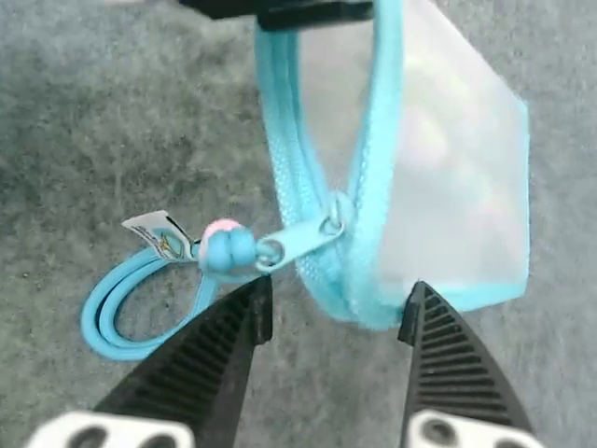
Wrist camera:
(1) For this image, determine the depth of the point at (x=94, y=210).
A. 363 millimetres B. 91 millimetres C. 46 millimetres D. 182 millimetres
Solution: D
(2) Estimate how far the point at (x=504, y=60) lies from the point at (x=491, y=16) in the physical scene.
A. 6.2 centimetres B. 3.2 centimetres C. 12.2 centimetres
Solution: B
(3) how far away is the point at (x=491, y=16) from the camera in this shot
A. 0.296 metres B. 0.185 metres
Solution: A
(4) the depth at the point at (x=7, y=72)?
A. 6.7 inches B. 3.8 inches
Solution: A
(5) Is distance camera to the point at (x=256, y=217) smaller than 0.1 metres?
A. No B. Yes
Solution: A
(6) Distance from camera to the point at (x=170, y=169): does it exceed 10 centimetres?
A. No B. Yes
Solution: B
